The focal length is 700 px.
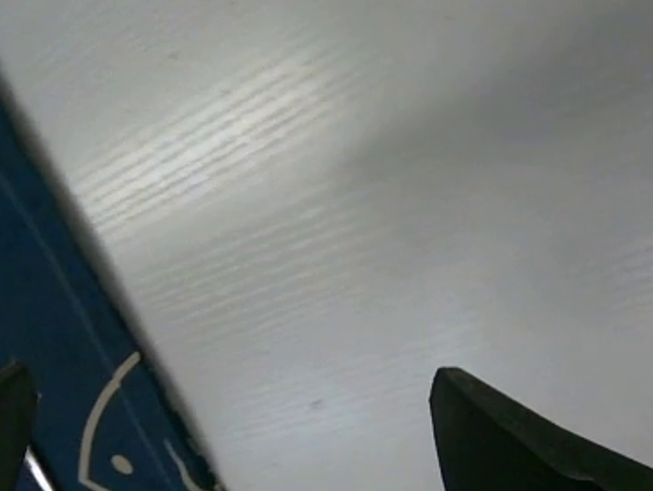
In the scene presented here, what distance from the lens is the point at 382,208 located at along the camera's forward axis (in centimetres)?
26.4

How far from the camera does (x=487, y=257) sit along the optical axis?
0.858 ft

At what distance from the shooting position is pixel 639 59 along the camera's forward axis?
233mm

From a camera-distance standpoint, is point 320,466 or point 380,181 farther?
point 320,466

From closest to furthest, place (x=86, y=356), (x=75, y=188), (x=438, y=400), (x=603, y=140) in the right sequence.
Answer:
1. (x=438, y=400)
2. (x=603, y=140)
3. (x=75, y=188)
4. (x=86, y=356)

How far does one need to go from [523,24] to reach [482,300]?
0.318 feet

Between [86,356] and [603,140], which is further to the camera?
[86,356]

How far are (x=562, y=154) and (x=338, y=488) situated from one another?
168mm

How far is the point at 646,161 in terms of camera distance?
24.1 centimetres

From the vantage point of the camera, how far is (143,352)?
30.6 centimetres

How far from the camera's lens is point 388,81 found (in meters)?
0.25

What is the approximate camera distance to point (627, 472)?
9.1cm

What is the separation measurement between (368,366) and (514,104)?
114 mm

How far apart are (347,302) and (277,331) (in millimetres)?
33

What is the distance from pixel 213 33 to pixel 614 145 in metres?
0.14

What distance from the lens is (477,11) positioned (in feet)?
0.78

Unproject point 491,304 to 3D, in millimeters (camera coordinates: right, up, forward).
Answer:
(61, -22, 267)

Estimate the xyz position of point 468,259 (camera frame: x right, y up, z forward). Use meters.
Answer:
(0.051, -0.006, 0.263)

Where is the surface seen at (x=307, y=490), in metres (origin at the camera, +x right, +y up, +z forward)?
(-0.008, -0.110, 0.310)

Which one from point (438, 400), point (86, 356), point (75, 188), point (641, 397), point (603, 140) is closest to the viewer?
point (438, 400)

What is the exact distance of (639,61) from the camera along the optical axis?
23.3 cm

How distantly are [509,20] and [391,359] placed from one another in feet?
0.43

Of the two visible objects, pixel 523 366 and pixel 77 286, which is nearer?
pixel 523 366
